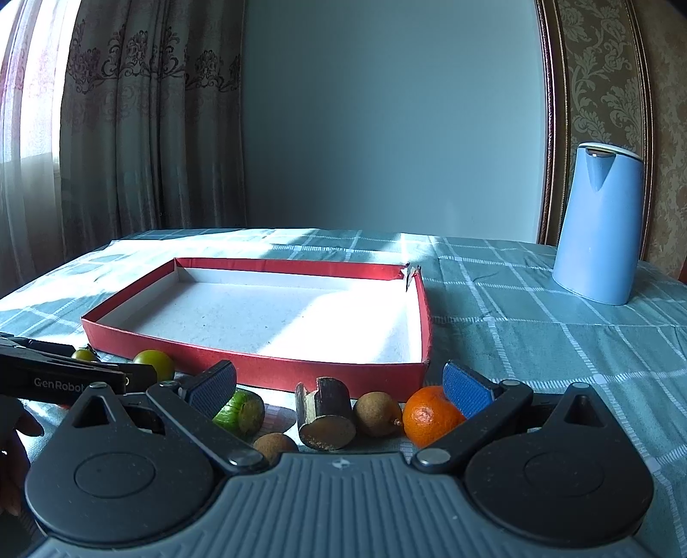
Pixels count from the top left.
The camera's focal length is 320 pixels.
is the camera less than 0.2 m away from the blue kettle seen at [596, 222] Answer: No.
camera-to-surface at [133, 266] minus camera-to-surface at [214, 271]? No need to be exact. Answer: The camera's distance to the surface at [133, 266] is greater than its distance to the surface at [214, 271] by 0.07 m.
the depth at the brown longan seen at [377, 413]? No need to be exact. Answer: The camera is separated from the brown longan seen at [377, 413] by 0.18 m.
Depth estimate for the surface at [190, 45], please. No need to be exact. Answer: The z-distance from the camera to the surface at [190, 45] is 0.93 m.
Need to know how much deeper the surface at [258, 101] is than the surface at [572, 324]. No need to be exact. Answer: How much farther the surface at [258, 101] is than the surface at [572, 324] from the camera: 0.91 m.
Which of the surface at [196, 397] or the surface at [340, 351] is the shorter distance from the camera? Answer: Of the surface at [196, 397] and the surface at [340, 351], the camera is closer to the surface at [196, 397].
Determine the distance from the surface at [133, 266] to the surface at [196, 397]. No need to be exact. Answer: A straight line from the surface at [133, 266] to the surface at [196, 397] would be 0.51 m long.
